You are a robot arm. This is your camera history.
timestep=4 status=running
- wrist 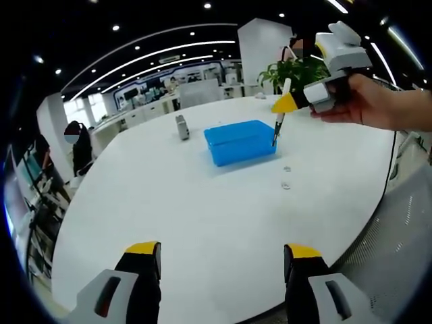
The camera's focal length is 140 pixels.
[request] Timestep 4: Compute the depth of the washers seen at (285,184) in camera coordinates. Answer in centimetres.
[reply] 25.9 centimeters
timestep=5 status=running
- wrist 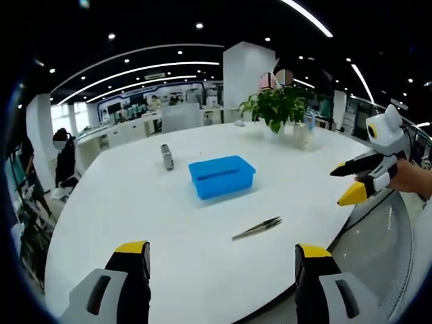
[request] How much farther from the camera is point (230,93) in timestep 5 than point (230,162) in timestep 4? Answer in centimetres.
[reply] 295.2 centimeters
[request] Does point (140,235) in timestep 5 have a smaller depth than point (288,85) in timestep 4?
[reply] no
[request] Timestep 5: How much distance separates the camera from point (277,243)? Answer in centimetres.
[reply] 25.0 centimeters
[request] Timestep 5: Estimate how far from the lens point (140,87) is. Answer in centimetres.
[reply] 387.4 centimeters
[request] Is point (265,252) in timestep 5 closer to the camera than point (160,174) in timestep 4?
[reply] yes
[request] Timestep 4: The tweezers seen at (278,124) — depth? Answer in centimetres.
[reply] 20.9 centimeters
